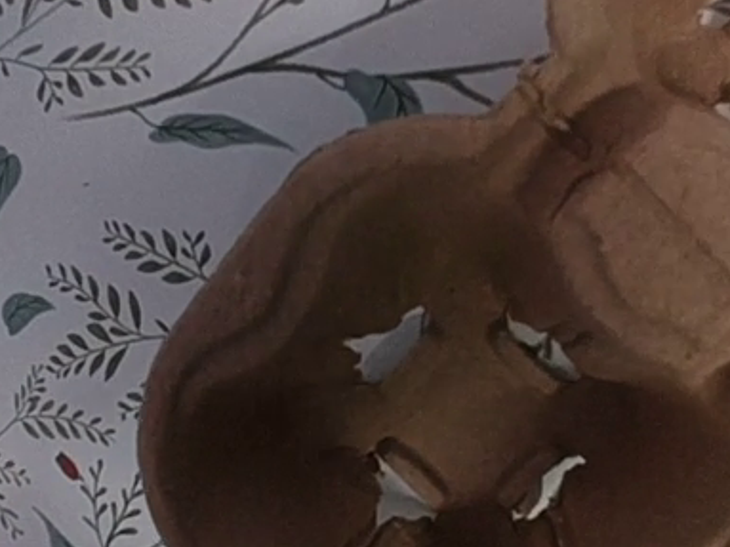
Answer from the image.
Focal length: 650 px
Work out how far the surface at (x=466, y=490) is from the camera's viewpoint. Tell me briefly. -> That's 14.1 cm.
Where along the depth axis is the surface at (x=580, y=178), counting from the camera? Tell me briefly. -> I'd say 9.3 cm.
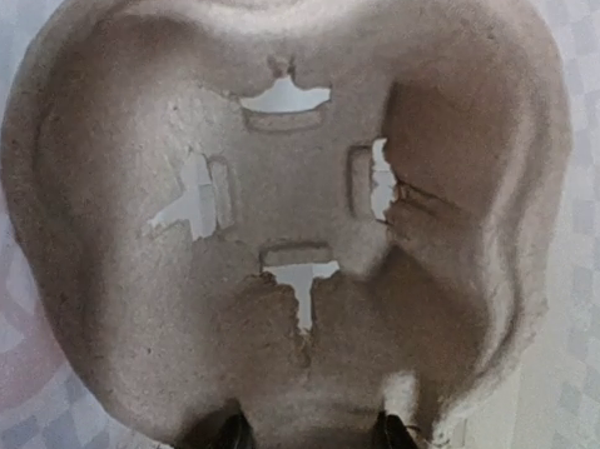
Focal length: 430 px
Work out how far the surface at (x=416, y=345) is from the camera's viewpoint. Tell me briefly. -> That's 9.5 cm.
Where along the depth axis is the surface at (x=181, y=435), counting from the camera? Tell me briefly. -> I'd say 8.3 cm.
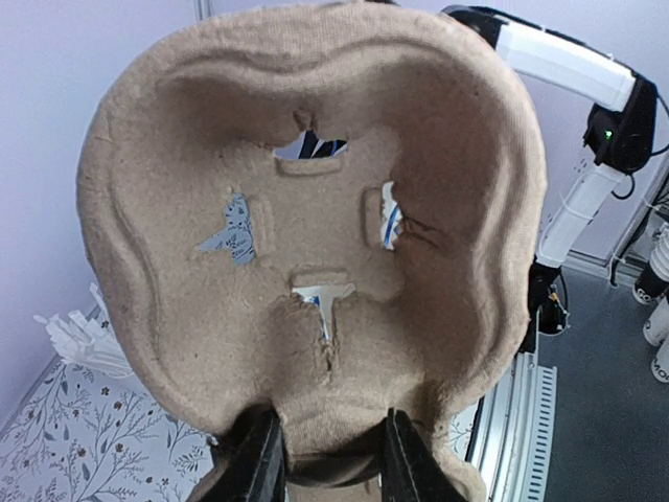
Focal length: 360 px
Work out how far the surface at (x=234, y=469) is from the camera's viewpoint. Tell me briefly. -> That's 6.3 cm.
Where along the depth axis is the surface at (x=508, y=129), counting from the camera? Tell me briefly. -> I'd say 6.2 cm.
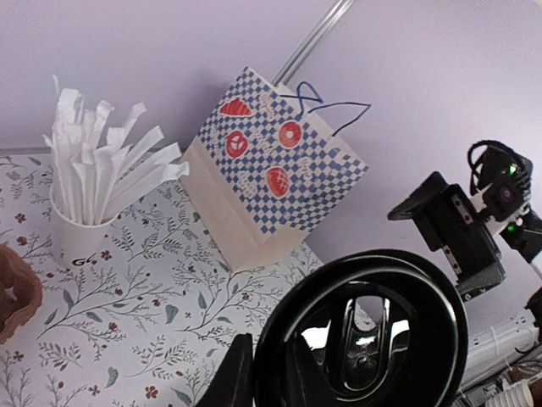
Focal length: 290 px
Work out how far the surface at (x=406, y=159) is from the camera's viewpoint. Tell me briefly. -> That's 64.4 cm.
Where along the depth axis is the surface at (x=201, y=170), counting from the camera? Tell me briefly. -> I'd say 56.7 cm.
